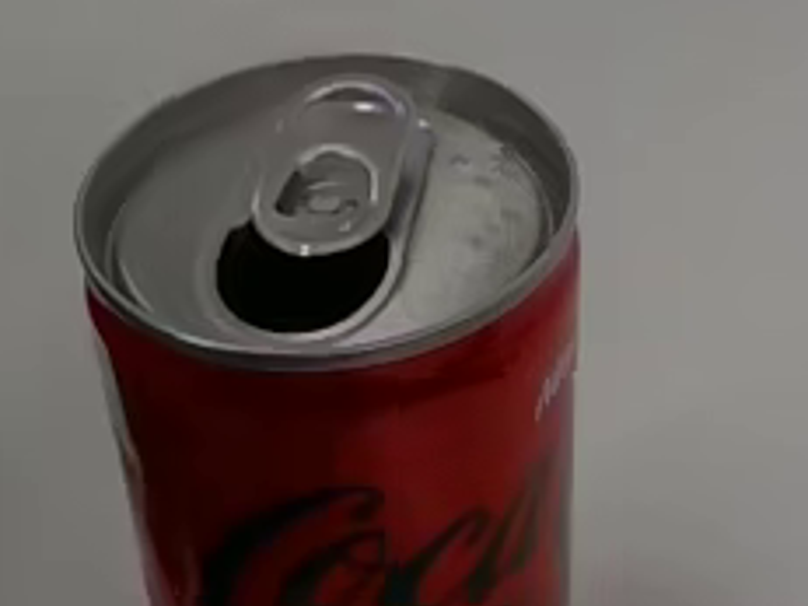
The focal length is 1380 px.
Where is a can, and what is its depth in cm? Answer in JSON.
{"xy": [344, 499], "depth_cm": 13.2}
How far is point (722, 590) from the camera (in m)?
0.220
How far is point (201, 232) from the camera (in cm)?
14.4
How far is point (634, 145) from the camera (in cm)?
32.3
